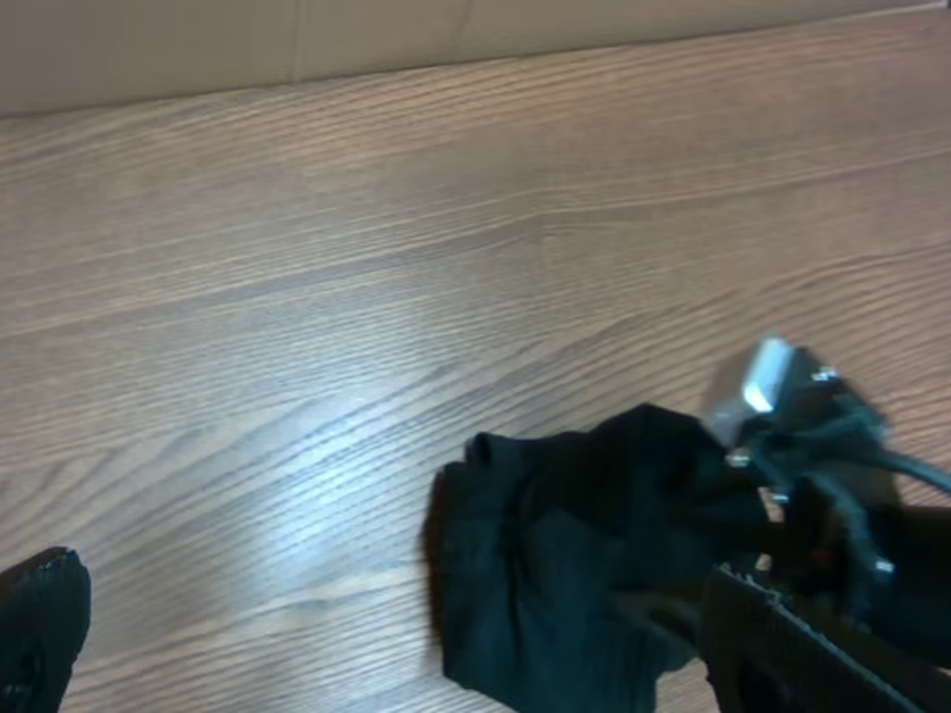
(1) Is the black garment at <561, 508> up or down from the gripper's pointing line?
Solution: Down
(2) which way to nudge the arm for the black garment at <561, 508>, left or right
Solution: Right
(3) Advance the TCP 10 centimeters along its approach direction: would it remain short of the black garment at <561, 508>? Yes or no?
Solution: Yes
